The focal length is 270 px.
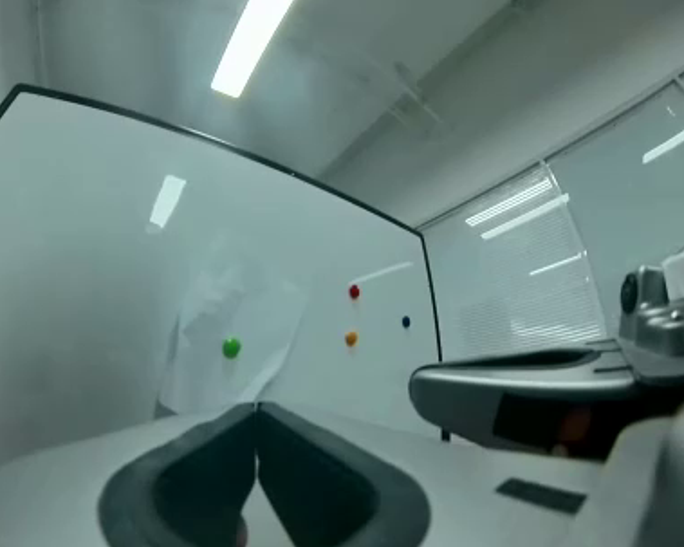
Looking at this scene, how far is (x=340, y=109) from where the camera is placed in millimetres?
2089

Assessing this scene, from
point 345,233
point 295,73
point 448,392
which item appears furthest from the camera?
point 295,73

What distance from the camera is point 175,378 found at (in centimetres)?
31.2

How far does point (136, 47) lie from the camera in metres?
1.131

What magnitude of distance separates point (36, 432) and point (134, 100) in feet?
7.781

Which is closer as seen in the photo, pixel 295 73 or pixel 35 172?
pixel 35 172

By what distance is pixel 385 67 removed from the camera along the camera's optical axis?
1.803 meters

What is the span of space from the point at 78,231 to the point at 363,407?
61.0cm

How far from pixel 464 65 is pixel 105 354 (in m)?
2.770

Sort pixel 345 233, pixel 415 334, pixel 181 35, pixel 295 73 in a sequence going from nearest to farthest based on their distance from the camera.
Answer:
pixel 345 233 → pixel 415 334 → pixel 181 35 → pixel 295 73

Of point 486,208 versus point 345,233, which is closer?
point 345,233

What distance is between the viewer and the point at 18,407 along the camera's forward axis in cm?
15.2

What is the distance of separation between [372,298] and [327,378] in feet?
0.770

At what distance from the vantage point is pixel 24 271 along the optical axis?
0.193m

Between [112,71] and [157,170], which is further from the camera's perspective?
[112,71]

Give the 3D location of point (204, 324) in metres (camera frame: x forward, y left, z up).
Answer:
(0.365, 0.201, -0.078)

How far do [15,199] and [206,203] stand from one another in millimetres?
314

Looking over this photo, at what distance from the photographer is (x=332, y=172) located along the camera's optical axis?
2.895 m

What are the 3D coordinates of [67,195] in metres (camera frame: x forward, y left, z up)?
(0.255, 0.389, 0.120)

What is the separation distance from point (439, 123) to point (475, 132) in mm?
336

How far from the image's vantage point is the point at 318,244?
0.593 meters

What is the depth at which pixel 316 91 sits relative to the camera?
6.218 feet

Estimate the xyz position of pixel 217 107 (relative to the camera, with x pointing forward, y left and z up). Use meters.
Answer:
(1.808, 0.914, 1.357)
